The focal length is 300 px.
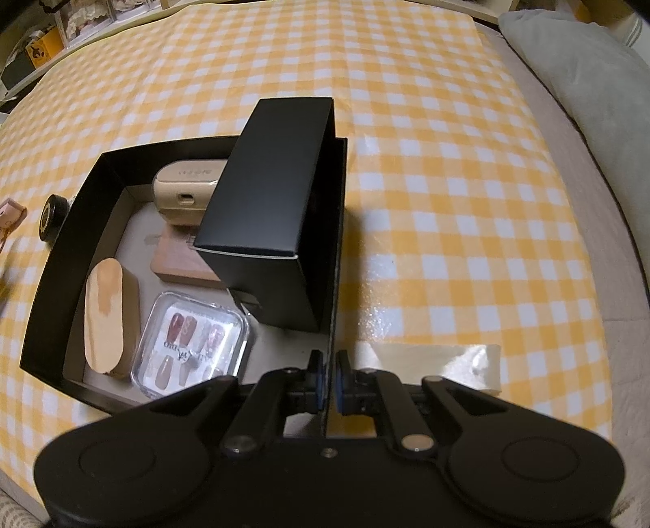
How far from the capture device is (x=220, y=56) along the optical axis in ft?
0.980

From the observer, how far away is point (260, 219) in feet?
0.352

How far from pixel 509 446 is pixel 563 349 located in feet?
0.670

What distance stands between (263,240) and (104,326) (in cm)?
15.0

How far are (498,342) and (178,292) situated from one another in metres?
0.231

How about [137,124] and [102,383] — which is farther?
[137,124]

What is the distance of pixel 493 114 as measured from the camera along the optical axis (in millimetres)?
275

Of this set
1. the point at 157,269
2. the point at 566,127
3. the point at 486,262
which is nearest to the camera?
the point at 157,269

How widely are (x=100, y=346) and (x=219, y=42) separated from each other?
16.39 inches

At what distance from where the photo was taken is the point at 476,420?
60 millimetres

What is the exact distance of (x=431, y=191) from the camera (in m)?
0.231

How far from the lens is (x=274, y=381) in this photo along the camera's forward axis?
0.279 ft

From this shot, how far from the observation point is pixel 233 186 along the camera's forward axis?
0.376 feet

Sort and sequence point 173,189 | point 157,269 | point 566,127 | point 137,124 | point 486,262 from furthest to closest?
point 566,127 > point 137,124 > point 486,262 > point 157,269 > point 173,189

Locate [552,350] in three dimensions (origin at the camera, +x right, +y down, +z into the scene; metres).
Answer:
(0.174, 0.054, 0.186)

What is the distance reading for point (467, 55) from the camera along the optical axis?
0.315 meters

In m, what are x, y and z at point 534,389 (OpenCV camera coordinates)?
(0.150, 0.079, 0.176)

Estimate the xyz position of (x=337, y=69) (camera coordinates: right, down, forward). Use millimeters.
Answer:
(8, -243, 281)

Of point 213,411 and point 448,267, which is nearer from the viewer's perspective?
point 213,411

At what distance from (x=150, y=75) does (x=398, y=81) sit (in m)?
0.328

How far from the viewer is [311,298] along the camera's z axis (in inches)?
5.40

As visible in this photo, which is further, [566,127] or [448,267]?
[566,127]

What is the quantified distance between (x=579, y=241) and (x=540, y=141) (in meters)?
0.138
